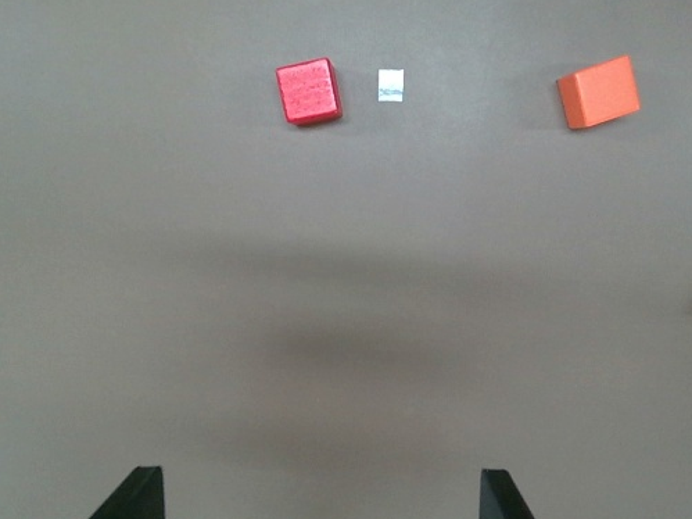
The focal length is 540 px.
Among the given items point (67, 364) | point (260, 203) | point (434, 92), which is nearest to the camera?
point (434, 92)

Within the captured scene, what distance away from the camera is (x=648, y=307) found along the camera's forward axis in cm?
55.8

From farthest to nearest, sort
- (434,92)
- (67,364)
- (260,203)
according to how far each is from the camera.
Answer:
(67,364) > (260,203) > (434,92)

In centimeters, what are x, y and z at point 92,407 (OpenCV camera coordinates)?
(-29.7, 17.3, 62.8)

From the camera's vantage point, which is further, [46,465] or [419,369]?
[46,465]

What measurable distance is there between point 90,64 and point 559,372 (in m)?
0.587

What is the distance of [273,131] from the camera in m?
0.551

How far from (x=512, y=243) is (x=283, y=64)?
11.55 inches

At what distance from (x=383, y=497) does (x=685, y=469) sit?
34.8 cm

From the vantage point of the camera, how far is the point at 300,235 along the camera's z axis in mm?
570

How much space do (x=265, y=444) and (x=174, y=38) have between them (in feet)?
1.472

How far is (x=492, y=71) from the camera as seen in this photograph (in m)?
0.524

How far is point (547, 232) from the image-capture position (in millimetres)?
551

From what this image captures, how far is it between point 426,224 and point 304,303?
15.6cm

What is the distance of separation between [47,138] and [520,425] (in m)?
0.597

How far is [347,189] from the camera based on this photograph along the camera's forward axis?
1.828ft

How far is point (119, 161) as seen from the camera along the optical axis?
1.862 ft

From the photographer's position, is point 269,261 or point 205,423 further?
point 205,423

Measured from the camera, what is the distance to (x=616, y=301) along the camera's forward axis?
0.559m

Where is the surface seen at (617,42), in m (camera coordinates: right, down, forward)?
(0.259, -0.207, 0.510)

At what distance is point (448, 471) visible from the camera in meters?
0.612

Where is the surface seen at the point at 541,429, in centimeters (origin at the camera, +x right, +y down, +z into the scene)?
(22.1, 19.2, 59.4)

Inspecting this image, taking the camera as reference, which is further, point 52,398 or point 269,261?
point 52,398
